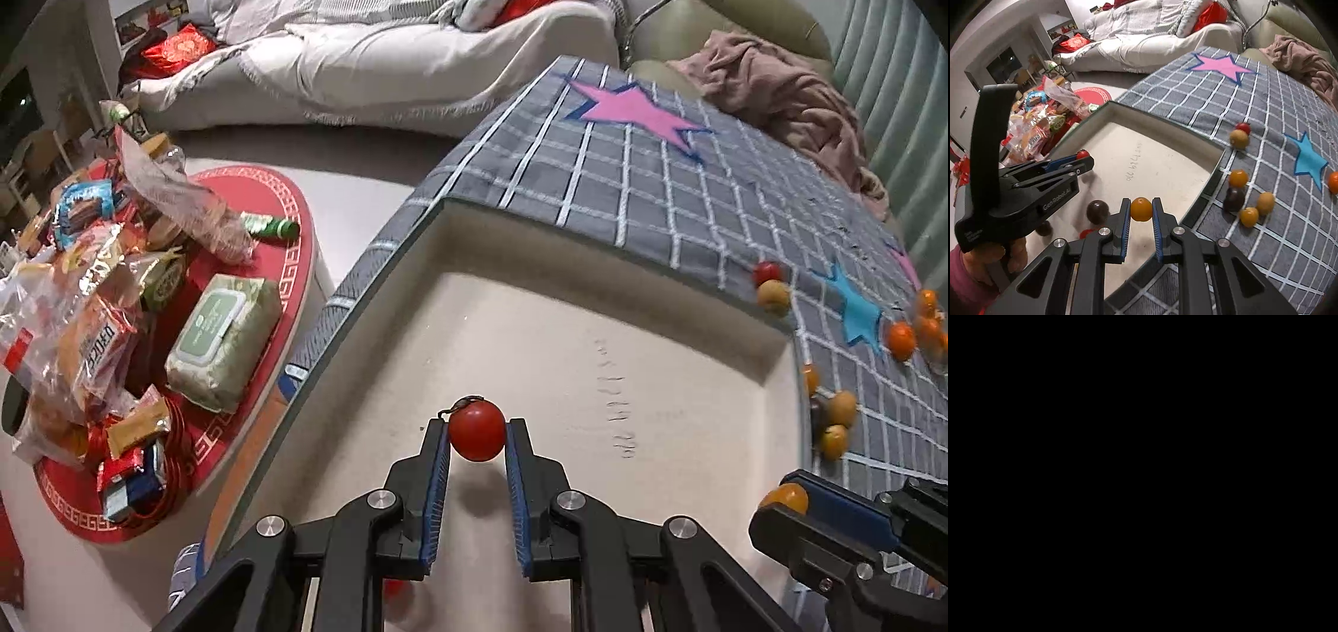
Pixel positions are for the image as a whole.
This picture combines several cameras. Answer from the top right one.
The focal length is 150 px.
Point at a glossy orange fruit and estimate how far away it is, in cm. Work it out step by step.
Position in the image: (1141, 209)
Edge pixels: (1141, 196), (1141, 221)
Size in pixels = 221 - 196 = 25 px
Actual size ≈ 2.0 cm
Distance = focal length * actual size / size in pixels = 150 * 2.0 / 25 = 12.0 cm
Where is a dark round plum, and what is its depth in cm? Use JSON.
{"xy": [1097, 211], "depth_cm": 15.2}
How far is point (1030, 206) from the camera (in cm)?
7.4
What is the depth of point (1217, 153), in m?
0.153
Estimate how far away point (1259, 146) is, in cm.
16.5
